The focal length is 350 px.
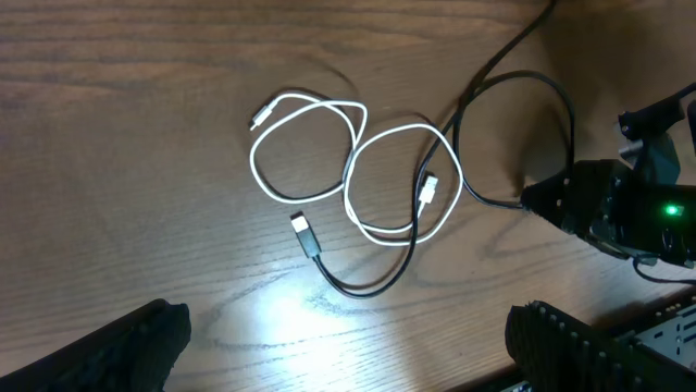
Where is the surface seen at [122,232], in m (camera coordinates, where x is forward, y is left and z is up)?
(0.283, 0.185, -0.029)

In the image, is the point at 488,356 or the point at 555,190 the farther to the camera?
the point at 488,356

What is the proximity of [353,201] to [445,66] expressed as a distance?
15.7 centimetres

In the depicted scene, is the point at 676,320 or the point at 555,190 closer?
the point at 555,190

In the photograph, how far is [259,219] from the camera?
31.2cm

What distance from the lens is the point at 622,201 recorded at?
28.6cm

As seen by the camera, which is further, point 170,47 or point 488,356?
point 488,356

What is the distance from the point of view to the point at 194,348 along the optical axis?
314 millimetres

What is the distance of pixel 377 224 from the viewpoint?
1.133ft

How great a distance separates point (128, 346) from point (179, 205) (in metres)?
0.24

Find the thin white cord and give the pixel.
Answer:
(351,164)

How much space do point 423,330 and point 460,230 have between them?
115 mm

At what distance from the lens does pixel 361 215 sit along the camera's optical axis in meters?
0.34

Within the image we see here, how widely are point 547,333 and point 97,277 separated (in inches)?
12.72

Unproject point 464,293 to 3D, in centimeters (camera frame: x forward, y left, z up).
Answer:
(38.8, -12.5, -10.6)

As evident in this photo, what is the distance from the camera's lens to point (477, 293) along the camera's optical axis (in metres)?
0.39

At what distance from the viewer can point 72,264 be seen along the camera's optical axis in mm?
277

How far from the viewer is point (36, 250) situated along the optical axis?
0.881ft
